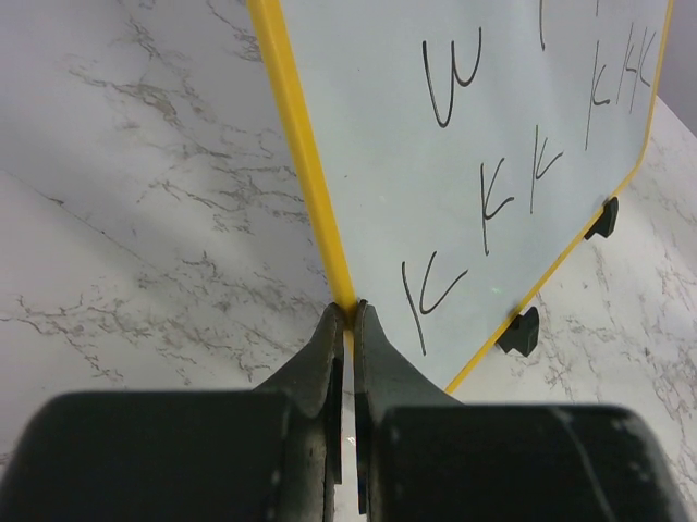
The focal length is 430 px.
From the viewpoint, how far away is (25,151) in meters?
0.181

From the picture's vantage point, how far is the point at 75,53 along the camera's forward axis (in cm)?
20.3

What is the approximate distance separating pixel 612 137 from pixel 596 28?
89 millimetres

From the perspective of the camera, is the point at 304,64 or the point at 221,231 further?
the point at 221,231

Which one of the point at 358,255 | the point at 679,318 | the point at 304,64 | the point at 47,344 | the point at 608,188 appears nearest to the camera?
the point at 304,64

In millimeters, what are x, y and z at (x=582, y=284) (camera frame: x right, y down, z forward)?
(179, 17, 335)

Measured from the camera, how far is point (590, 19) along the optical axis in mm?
213

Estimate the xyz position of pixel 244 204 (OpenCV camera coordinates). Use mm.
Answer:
(-57, -30, 222)

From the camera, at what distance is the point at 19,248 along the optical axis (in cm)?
17.0

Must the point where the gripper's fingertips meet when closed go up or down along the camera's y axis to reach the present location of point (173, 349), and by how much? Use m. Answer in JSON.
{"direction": "down", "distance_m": 0.020}

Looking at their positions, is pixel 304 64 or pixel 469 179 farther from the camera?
pixel 469 179

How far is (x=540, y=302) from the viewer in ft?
1.003

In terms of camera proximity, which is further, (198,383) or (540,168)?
(540,168)

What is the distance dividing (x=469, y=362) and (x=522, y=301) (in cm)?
5.8

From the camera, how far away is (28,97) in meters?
0.188

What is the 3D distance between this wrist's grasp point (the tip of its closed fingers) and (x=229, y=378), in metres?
0.078

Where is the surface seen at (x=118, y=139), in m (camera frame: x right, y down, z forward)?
(-0.112, -0.058, 0.201)

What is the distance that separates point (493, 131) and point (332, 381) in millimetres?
135

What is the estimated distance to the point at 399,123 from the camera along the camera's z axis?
135mm

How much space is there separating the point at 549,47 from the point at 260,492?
0.217 metres

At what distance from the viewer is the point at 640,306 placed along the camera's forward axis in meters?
0.365

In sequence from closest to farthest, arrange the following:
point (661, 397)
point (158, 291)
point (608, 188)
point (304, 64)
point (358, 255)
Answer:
point (304, 64) → point (358, 255) → point (158, 291) → point (608, 188) → point (661, 397)

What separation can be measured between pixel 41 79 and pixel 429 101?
0.582 feet

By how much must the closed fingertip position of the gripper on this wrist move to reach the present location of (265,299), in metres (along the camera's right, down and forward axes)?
(-0.043, 0.000, 0.062)

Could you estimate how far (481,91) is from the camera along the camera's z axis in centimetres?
16.2

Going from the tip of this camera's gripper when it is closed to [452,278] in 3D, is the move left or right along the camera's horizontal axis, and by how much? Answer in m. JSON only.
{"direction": "right", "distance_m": 0.044}
